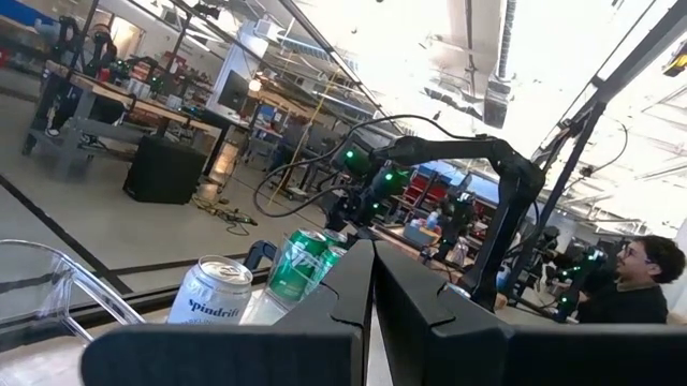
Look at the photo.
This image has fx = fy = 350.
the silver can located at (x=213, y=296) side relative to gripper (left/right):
left
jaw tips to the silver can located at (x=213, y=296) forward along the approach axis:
16.8 centimeters
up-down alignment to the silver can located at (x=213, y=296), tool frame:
down by 13.8 centimeters
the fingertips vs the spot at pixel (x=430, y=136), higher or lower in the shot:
lower
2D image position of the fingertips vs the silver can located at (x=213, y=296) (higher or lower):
higher
